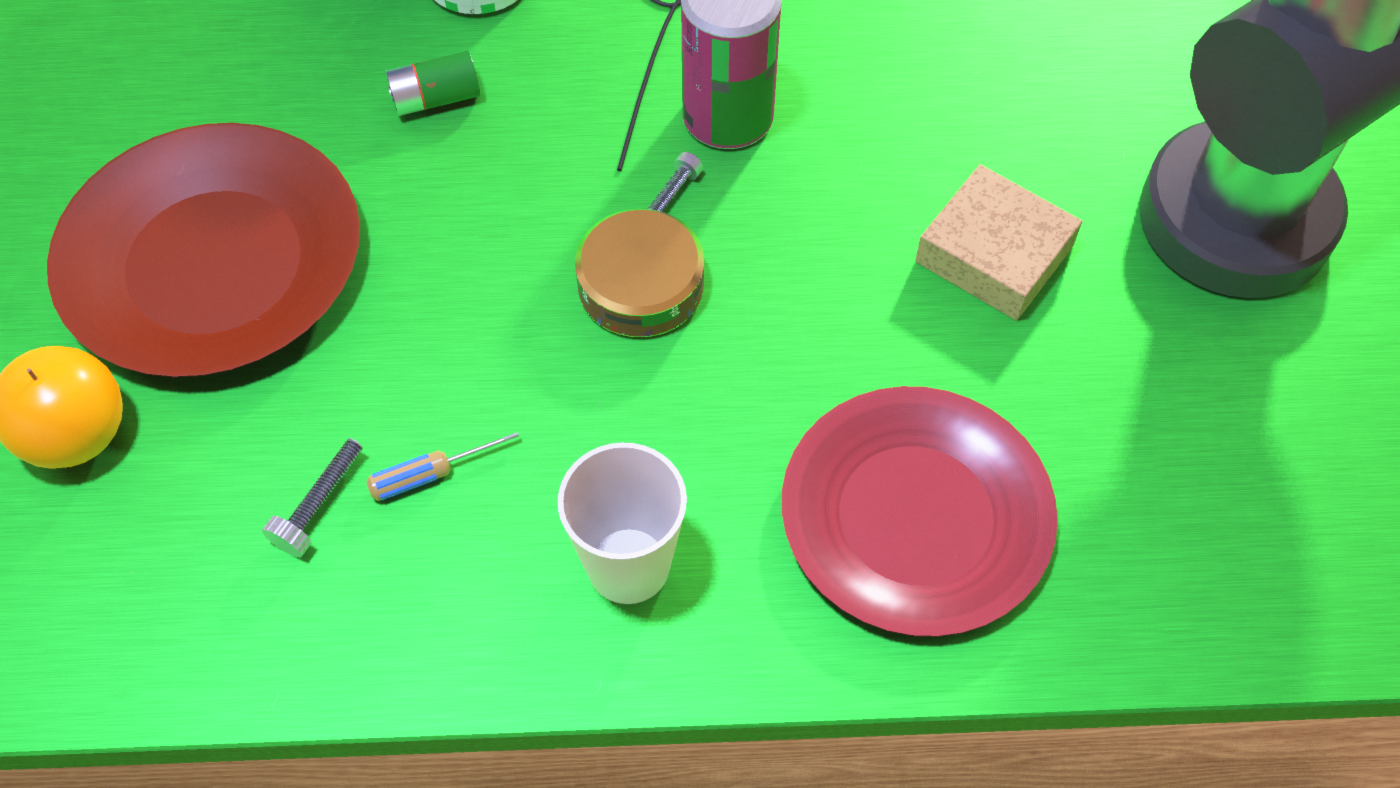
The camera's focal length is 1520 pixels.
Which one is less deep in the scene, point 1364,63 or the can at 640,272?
Point 1364,63
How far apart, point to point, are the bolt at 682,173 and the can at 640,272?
About 10 cm
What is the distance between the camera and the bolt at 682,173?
About 106 cm
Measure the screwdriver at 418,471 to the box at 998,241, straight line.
About 41 cm
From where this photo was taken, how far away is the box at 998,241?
About 101 cm
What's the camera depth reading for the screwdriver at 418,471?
About 94 cm
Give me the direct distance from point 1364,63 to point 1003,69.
About 31 cm
